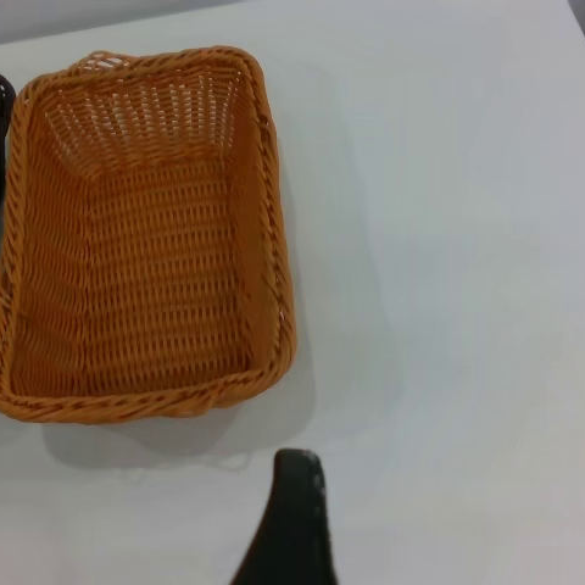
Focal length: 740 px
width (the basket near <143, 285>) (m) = 0.199
